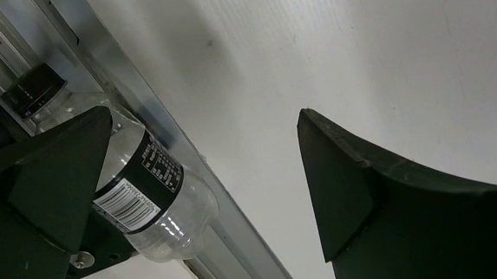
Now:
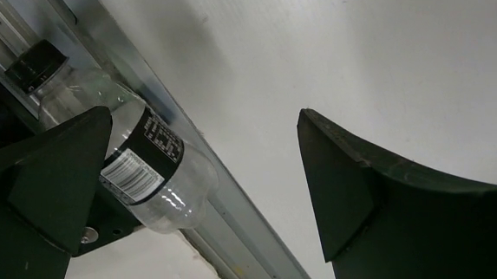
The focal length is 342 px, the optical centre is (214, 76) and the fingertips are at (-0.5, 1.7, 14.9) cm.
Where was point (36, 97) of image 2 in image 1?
[33, 121]
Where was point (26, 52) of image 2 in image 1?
[25, 74]
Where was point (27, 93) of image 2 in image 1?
[23, 118]
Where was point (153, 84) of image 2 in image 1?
[154, 107]
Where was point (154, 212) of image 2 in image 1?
[151, 240]
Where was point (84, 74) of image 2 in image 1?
[83, 98]
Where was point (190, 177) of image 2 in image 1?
[189, 204]
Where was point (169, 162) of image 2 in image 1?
[167, 192]
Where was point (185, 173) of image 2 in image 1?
[184, 200]
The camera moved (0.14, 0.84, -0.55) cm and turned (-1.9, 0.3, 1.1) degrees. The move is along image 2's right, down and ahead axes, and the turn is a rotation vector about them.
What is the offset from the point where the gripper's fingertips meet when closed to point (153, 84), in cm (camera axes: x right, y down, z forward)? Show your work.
Same point in image 1: (154, 107)
Lens distortion: small
Corrected for the turn = (154, 107) rotated by (1.9, -0.3, -1.1) degrees = (153, 97)
Shift in y = 97 − 84 = 13 px
Pixels from centre = 97 − 76 = 21 px
Depth = (focal length × move down − pixels from centre × move ahead) ÷ shift = (342 × 0.84 − 21 × (-0.55)) ÷ 13 = (287.28 − (-11.55)) ÷ 13 = 298.83 ÷ 13 = 23.0 cm
Right of the camera = (x − centre x) × depth ÷ focal length = (153 − 214) × 23.0 ÷ 342 = -4.1 cm
Down from the camera = (y − centre y) × depth ÷ focal length = (84 − 76) × 23.0 ÷ 342 = 0.5 cm
From the fingertips = (right, down, depth) − fingertips = (-4.1, 0.5, 23.0) − (-0.5, 1.7, 14.9) = (-3.6, -1.2, 8.1) cm
Would the fingertips close on that exact spot? no
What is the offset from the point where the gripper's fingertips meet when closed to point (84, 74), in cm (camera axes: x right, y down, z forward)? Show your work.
Same point in image 1: (83, 98)
Lens distortion: small, but the parallax is too slight for a reliable depth
Depth ≈ 20.8 cm
Right of the camera = (x − centre x) × depth ÷ focal length = (84 − 214) × 20.8 ÷ 342 = -7.9 cm
Down from the camera = (y − centre y) × depth ÷ focal length = (74 − 76) × 20.8 ÷ 342 = -0.1 cm
From the fingertips = (right, down, depth) − fingertips = (-7.9, -0.1, 20.8) − (-0.5, 1.7, 14.9) = (-7.4, -1.8, 5.9) cm
Would the fingertips close on that exact spot? no
